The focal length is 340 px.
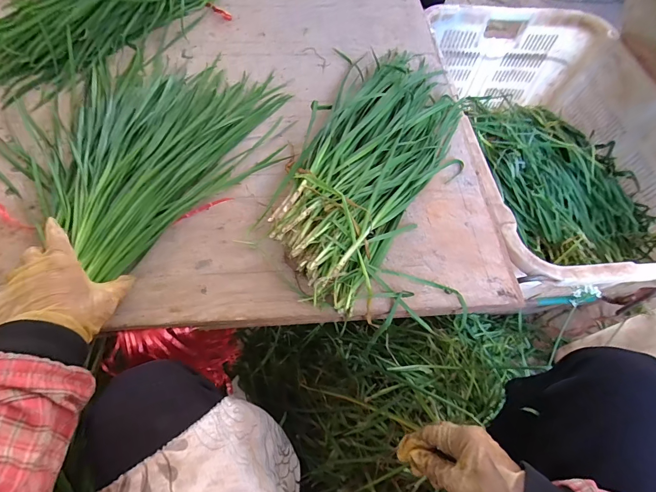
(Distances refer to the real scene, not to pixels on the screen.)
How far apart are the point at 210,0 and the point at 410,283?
641 millimetres

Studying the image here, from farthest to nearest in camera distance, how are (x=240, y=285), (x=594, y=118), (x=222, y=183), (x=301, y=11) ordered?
(x=594, y=118), (x=301, y=11), (x=222, y=183), (x=240, y=285)

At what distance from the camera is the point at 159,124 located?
0.48 metres

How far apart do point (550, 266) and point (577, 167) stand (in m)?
0.43

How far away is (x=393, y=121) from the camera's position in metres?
0.48

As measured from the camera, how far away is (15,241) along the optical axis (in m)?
0.41

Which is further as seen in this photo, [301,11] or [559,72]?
[559,72]

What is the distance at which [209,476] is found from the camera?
29.6 cm

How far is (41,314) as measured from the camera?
274 millimetres

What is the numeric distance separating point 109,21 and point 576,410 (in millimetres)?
829

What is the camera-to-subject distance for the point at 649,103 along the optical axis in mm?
684

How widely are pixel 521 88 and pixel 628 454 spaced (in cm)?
92.9

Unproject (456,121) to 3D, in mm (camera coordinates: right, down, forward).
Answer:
(202, -196, 542)

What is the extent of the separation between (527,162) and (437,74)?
0.31 meters

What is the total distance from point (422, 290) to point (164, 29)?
0.60 metres

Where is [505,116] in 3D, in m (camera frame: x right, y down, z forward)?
(0.445, -0.323, 0.860)

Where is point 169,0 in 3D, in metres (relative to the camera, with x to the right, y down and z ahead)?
(-0.268, -0.415, 0.581)

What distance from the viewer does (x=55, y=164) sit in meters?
0.45

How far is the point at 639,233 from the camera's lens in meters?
0.70

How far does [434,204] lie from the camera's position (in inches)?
18.46

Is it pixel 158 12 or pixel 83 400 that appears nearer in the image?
pixel 83 400

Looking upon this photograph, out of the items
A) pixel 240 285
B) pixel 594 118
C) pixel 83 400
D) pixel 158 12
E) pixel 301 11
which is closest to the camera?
pixel 83 400

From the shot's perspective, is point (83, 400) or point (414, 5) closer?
point (83, 400)
